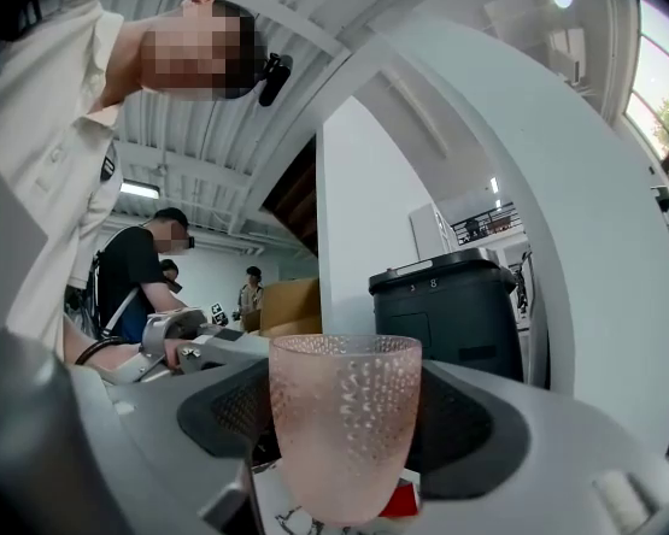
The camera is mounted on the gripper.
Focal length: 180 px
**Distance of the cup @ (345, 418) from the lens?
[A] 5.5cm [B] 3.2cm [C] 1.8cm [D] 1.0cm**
A

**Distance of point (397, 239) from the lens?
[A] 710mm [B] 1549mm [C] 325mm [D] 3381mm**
B

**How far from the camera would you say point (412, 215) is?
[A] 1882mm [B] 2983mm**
A

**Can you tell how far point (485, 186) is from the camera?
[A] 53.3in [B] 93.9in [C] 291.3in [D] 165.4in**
D

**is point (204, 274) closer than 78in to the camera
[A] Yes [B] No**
B

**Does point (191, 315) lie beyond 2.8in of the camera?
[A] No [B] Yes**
B

